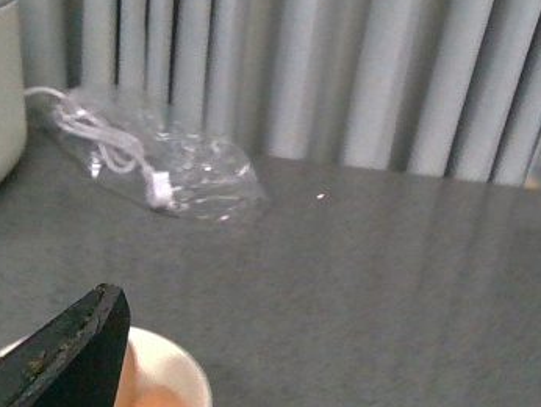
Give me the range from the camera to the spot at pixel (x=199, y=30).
0.640 meters

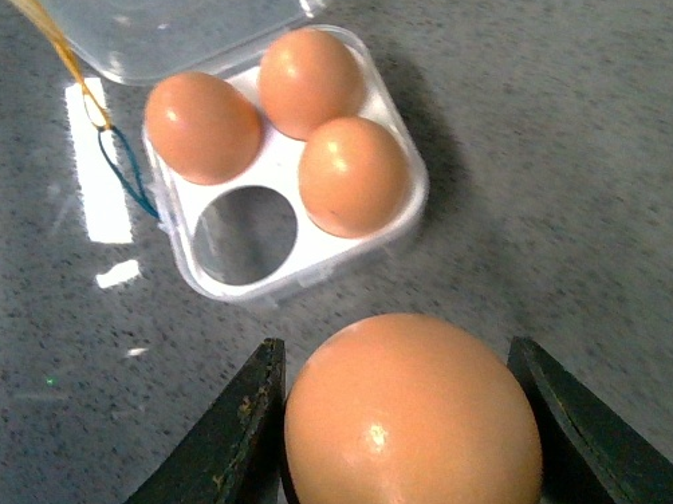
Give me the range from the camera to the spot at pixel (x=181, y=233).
0.212 meters

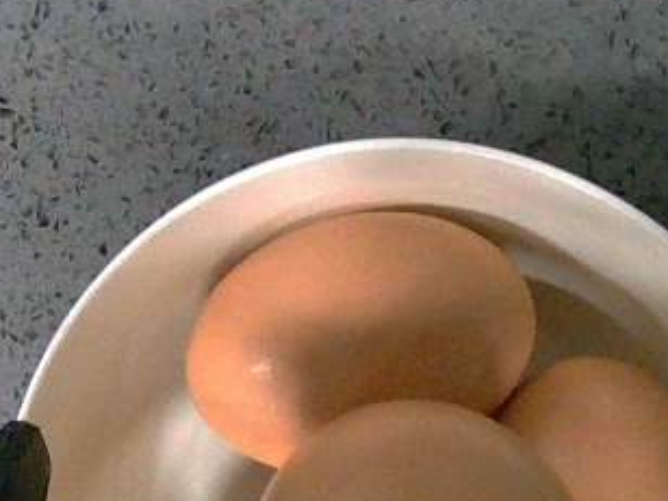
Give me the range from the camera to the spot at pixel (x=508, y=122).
0.169 meters

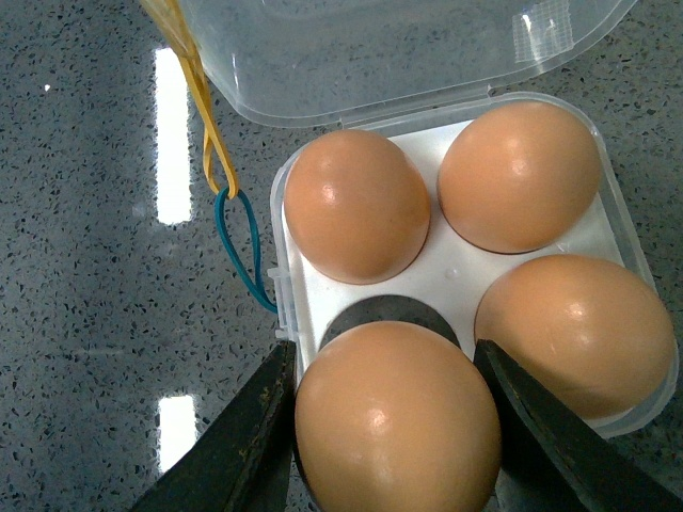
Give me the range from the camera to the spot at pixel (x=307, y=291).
0.128 meters

